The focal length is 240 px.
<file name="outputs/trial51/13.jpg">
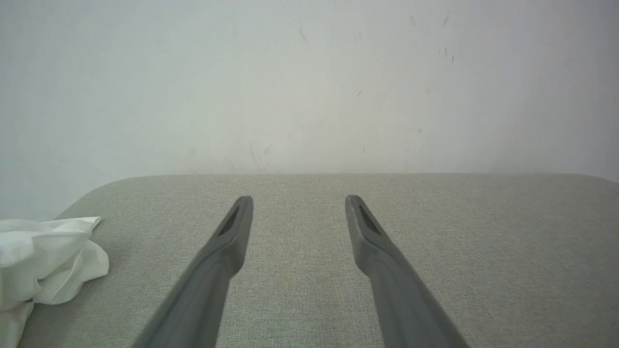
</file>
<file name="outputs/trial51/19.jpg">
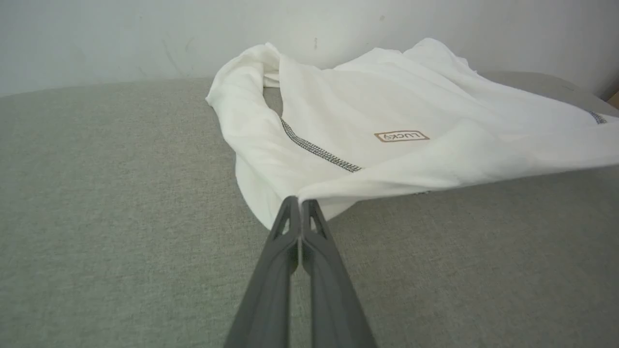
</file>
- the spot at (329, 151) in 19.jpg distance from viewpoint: 8 in
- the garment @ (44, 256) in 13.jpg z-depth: 8 in
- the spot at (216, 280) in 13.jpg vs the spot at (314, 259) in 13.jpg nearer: the spot at (216, 280) in 13.jpg
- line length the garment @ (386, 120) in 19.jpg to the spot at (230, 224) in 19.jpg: 7 in
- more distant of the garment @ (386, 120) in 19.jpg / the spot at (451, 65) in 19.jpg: the spot at (451, 65) in 19.jpg
